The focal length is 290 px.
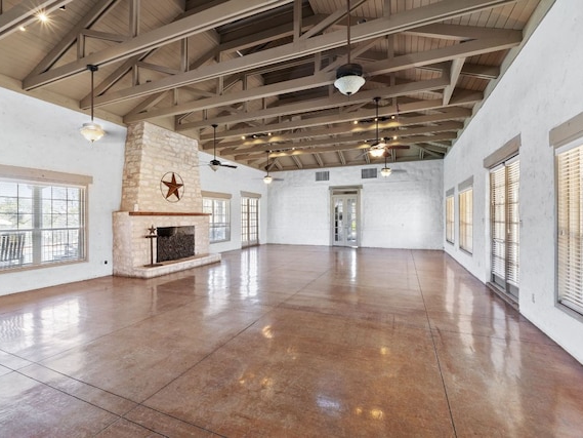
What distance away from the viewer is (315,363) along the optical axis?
8.91 feet

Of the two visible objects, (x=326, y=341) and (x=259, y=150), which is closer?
(x=326, y=341)

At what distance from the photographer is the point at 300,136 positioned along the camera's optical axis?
866 cm

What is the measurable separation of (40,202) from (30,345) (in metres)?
3.64

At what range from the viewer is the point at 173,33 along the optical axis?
3.63 m

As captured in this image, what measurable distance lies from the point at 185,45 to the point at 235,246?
25.5ft

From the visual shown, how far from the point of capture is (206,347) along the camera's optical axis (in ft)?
9.95

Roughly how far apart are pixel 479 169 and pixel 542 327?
384 cm

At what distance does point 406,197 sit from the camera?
11771mm

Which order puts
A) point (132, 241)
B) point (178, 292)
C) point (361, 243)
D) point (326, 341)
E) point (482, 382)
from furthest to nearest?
point (361, 243)
point (132, 241)
point (178, 292)
point (326, 341)
point (482, 382)

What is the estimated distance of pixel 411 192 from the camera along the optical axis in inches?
461

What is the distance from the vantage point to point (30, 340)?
3.20m

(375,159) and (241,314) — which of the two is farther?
(375,159)

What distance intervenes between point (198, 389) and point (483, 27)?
5.53 m

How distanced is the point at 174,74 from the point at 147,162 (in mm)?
2660

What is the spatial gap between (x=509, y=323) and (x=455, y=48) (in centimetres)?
381

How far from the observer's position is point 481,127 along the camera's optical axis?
20.3 ft

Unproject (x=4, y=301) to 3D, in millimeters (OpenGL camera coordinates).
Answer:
(-4729, -1352, -4623)

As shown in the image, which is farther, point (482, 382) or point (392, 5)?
point (392, 5)

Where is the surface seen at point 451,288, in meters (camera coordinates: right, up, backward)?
(3.03, -1.32, -5.55)

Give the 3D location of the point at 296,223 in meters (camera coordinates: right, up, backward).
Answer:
(0.23, -0.19, -13.50)

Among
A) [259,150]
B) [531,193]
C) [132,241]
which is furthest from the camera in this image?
[259,150]

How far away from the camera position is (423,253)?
10500 millimetres
